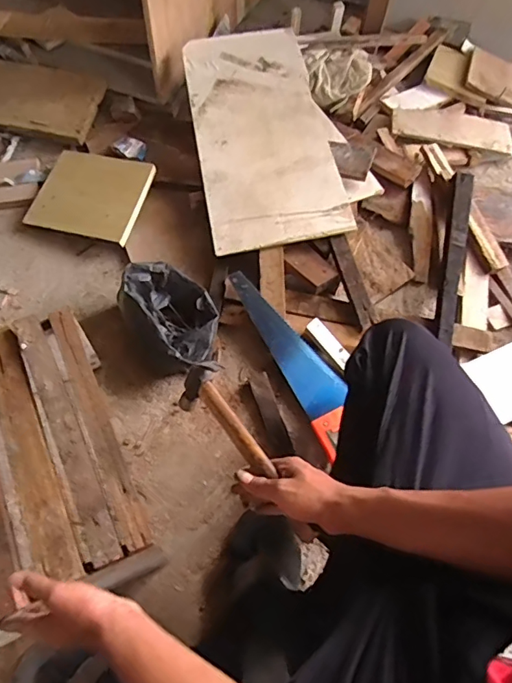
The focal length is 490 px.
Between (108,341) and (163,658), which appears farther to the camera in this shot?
(108,341)

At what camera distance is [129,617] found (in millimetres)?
463

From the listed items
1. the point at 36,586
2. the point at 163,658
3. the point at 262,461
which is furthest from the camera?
the point at 262,461

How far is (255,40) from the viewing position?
1090 mm

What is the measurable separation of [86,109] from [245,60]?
37.8 centimetres

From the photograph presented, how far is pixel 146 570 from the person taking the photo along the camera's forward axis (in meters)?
0.689

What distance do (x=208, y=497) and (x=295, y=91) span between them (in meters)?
0.834

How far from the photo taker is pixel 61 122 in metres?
1.089

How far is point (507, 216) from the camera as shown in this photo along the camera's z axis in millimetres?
1051

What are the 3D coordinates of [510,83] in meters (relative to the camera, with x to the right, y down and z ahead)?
(0.645, -0.653, 1.241)

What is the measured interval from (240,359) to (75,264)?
1.292 ft

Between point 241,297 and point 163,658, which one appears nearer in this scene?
point 163,658

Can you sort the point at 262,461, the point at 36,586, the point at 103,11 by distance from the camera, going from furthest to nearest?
1. the point at 103,11
2. the point at 262,461
3. the point at 36,586

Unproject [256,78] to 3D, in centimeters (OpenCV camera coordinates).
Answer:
(0.2, -57.4, 106.9)

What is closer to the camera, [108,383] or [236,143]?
[108,383]

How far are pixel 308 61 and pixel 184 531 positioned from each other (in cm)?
102.1

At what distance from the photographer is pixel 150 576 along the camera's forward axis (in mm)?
688

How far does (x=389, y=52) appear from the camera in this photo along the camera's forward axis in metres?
1.204

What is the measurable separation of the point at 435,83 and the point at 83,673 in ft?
4.607

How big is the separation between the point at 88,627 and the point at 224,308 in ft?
1.870

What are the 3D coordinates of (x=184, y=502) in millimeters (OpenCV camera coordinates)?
(-109, 245, 743)

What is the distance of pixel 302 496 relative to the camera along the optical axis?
20.18 inches

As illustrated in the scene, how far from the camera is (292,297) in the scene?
0.915 meters
